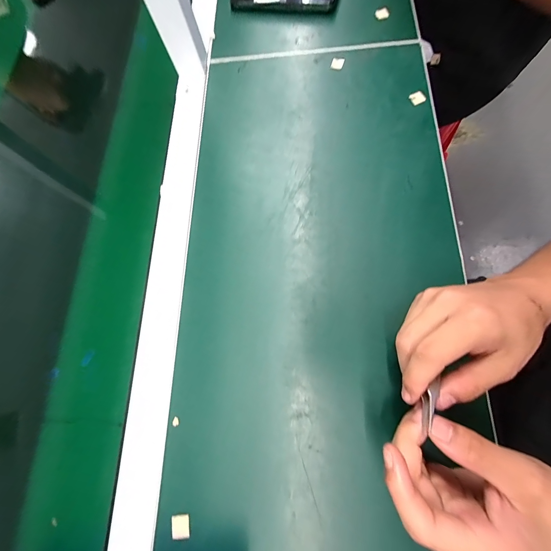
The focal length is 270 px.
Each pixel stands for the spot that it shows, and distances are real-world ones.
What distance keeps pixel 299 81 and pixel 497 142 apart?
1.576m

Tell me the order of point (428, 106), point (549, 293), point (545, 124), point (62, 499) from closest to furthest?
point (549, 293), point (62, 499), point (428, 106), point (545, 124)

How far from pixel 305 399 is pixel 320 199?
217 mm

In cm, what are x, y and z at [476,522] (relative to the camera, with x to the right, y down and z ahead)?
(11.7, 14.4, 15.5)

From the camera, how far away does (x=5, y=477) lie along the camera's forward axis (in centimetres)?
79.6

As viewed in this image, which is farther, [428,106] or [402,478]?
[428,106]

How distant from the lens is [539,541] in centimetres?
15.0

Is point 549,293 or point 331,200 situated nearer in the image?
point 549,293

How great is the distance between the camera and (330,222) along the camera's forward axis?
1.003 feet

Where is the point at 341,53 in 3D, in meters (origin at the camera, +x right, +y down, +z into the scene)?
(0.091, -0.306, 0.368)

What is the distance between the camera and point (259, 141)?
0.347 metres

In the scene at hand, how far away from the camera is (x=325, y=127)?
0.343 metres

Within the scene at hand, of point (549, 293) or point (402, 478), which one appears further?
point (549, 293)

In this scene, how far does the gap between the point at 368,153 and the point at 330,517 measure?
0.375m

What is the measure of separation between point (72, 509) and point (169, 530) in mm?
102

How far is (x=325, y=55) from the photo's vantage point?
376 mm

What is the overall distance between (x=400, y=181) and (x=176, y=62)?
33.9cm

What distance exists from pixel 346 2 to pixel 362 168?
0.283 meters

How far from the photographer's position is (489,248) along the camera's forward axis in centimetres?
97.3

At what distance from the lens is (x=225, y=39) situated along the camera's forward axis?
41.1cm

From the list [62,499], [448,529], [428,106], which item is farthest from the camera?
[428,106]

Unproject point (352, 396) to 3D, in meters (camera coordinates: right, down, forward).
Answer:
(0.074, 0.116, 0.255)

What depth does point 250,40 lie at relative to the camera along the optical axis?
1.357ft
